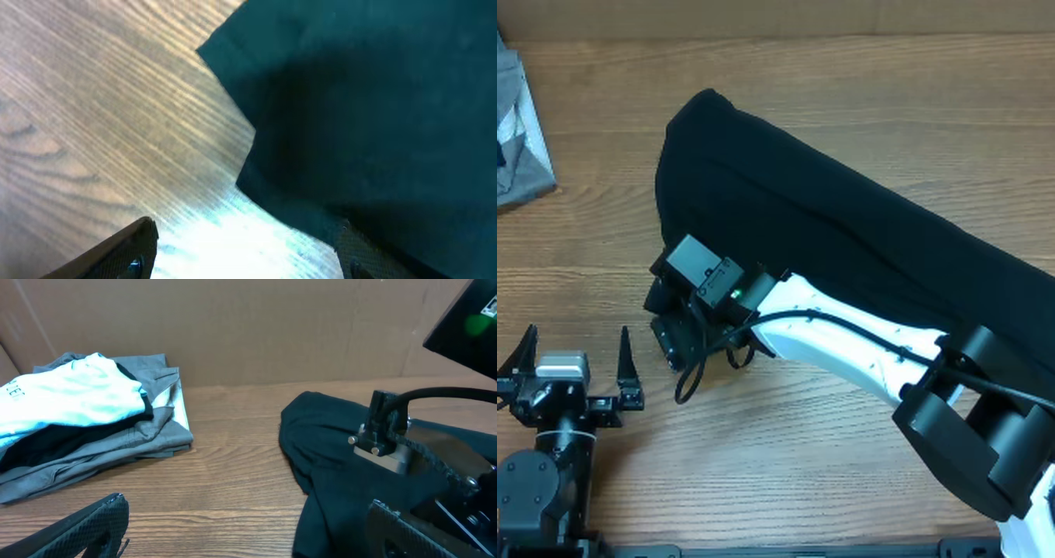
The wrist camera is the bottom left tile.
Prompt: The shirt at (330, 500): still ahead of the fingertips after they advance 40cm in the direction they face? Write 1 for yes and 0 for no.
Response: 0

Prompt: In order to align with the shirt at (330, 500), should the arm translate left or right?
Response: Right, judging by the image.

